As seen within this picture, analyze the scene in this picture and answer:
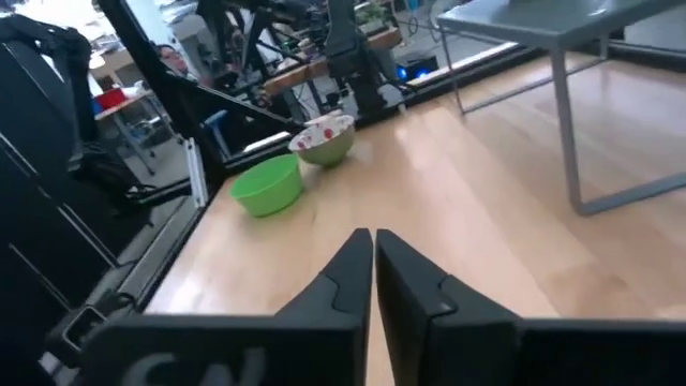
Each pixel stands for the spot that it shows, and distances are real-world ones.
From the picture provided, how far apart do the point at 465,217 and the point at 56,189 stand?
293.3 cm

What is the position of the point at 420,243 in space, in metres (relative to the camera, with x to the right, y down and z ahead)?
(0.081, 0.052, 0.354)

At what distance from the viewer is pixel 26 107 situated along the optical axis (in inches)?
91.69

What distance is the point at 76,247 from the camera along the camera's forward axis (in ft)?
8.06

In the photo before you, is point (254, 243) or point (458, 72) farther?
point (458, 72)

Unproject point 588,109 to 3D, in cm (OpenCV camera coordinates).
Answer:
(34.2, -11.4, 47.5)

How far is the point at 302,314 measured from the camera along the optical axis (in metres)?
0.06

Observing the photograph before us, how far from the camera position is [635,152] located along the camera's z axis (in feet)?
1.22

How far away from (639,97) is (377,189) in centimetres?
37.1

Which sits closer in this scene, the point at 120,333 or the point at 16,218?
the point at 120,333

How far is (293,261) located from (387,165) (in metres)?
0.21

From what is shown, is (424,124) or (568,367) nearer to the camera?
(568,367)

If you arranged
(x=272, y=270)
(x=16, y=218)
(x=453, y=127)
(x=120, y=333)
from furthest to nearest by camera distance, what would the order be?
1. (x=16, y=218)
2. (x=453, y=127)
3. (x=272, y=270)
4. (x=120, y=333)

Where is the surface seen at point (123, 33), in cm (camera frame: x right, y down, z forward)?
(-40.6, -29.6, 64.0)

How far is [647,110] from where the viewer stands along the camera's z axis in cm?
42.6

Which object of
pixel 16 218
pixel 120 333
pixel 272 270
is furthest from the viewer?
pixel 16 218

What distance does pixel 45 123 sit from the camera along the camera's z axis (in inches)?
94.90

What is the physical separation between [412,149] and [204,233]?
1.219 feet

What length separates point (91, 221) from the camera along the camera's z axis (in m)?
2.55

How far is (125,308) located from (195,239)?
159mm

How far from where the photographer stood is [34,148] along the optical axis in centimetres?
232.6

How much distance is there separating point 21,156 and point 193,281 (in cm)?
265.0

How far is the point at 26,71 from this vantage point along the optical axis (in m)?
2.38
